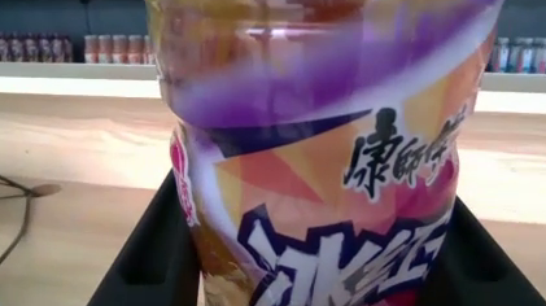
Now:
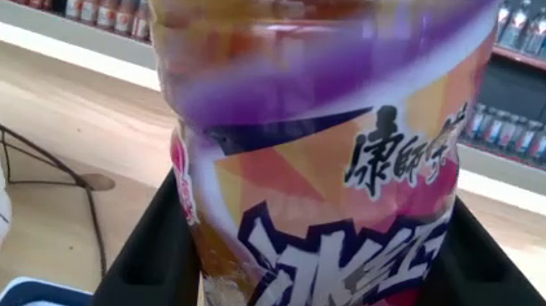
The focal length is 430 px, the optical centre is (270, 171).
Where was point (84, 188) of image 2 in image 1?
[27, 197]
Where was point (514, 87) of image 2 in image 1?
[537, 9]
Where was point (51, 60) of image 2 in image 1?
out of view
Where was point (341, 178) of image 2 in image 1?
moved
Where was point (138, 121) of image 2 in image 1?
[66, 130]
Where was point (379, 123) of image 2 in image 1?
on the gripper
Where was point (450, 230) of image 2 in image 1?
on the gripper
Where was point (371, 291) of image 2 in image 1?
on the gripper
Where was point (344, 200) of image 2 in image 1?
moved
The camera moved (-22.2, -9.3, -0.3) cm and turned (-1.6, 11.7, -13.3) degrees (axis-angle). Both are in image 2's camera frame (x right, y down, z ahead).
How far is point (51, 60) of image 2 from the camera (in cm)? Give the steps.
In image 1: out of view, so can't triangulate
Estimated depth ~ 54.7 cm
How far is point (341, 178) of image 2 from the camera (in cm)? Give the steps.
In image 1: it moved, so can't triangulate
Estimated depth ~ 6.7 cm
